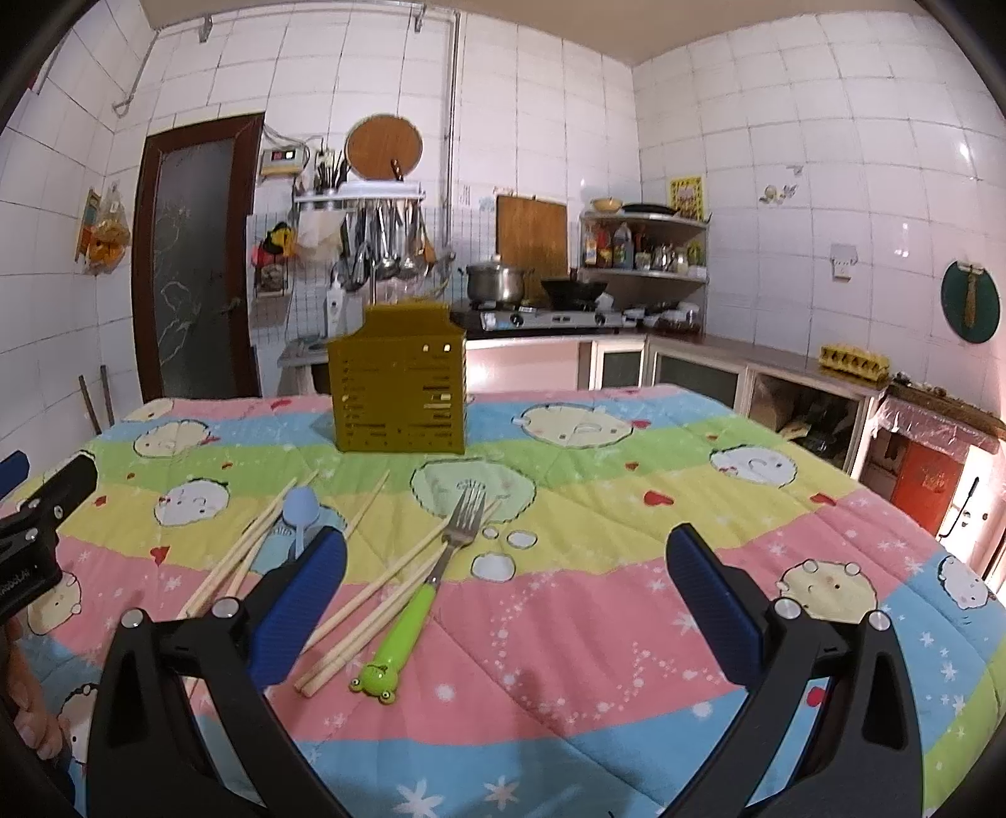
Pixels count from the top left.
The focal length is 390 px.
> How wide does the pot at (497, 282) measure? Give it in inches. Format: JSON
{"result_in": 9.1}
> i need the depth for the fork
Give it in inches. Format: JSON
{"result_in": 5.8}
> Is the pastel cartoon quilt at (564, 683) nearer the camera than the pot at (497, 282), or is it the reverse? Format: JSON
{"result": "pastel cartoon quilt"}
